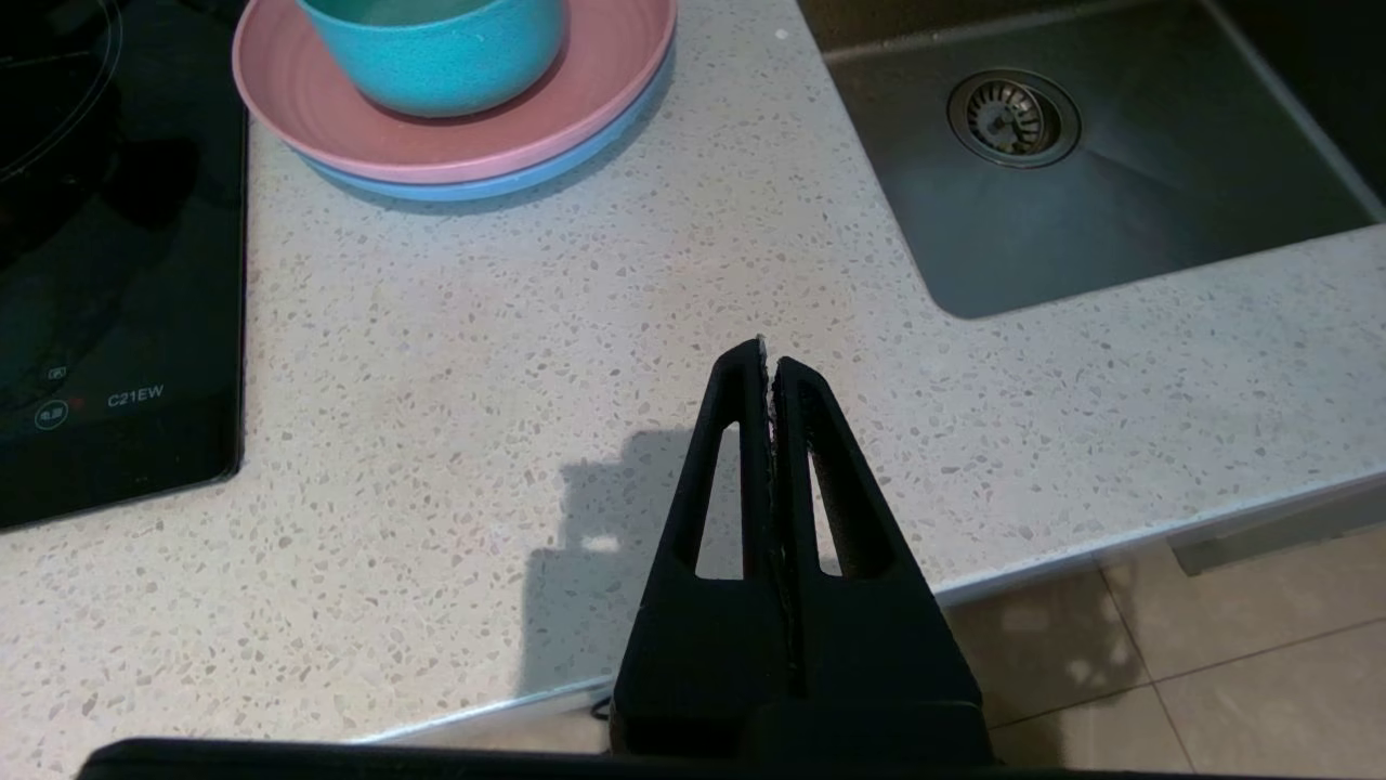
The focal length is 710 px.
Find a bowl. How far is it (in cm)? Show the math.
Pixel: (433, 50)
Endpoints: (335, 59), (553, 59)
Size in pixels = 553 − 335 = 218 px
True size ≈ 8.9 cm
Depth = focal length × true size / size in pixels = 710 × 8.9 / 218 = 29.0 cm
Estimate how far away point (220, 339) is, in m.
0.292
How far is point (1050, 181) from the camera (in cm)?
60.5
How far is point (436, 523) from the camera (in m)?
0.259
